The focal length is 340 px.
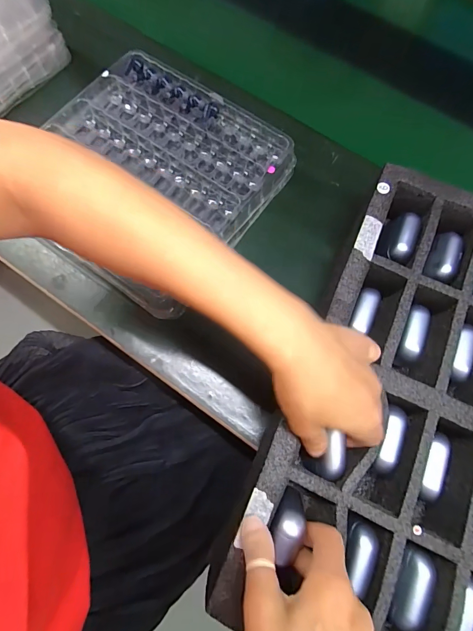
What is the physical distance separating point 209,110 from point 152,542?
1.654 ft

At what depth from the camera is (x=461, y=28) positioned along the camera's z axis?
589mm

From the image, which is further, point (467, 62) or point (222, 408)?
point (467, 62)

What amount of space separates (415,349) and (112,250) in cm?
28.2

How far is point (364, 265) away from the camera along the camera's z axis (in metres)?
0.330

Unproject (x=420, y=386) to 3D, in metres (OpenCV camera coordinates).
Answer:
(0.159, 0.061, 0.301)

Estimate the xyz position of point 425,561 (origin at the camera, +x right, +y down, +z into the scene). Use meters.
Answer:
(0.152, 0.198, 0.283)

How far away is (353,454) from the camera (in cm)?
30.6

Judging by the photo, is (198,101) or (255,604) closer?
(255,604)

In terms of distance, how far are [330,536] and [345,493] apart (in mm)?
35

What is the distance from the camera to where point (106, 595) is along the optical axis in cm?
33.9

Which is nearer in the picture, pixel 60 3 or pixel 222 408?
pixel 222 408

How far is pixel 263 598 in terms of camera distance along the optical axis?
21.7 centimetres

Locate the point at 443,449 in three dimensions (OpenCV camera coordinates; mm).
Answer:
(179, 115, 302)

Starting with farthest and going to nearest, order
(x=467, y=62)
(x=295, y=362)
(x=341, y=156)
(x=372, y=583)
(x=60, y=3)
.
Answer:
(x=467, y=62) > (x=60, y=3) > (x=341, y=156) > (x=372, y=583) > (x=295, y=362)

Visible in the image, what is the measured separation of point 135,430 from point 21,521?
21.5 cm

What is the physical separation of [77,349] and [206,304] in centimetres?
32.8

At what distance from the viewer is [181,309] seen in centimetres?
37.1

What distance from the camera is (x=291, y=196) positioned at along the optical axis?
45.1 centimetres

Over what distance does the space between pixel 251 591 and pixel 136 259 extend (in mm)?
222

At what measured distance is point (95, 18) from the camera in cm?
53.5

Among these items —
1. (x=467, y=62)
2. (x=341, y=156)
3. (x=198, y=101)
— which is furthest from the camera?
(x=467, y=62)

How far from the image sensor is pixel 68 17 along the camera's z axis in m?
0.532
